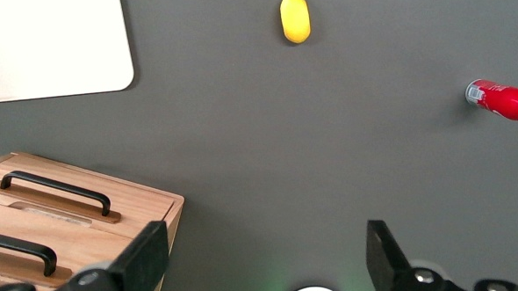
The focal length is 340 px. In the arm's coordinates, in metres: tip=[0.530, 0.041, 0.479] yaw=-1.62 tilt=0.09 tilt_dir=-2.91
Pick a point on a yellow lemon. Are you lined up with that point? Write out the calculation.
Yellow lemon: at (295, 17)
Going straight down, the gripper lands at: (274, 84)
Error right in the image ≈ 0.038 m
Error up in the image ≈ 0.115 m
Image right, in the arm's axes = (cos(yaw), sin(yaw)) = (cos(-1.62), sin(-1.62)) = (-0.049, -0.999)
Image up, in the arm's axes = (-sin(yaw), cos(yaw)) = (0.999, -0.049)
Move = error right * image right + error up * image up = 0.038 * (-0.049, -0.999) + 0.115 * (0.999, -0.049) = (0.113, -0.044) m
Goal = tip + move = (0.530, 0.041) + (0.113, -0.044) = (0.643, -0.003) m
Distance to move = sqrt(0.113^2 + (-0.044)^2) = 0.121 m
Lined up (within 0.02 m)? 0.121 >= 0.02, so no
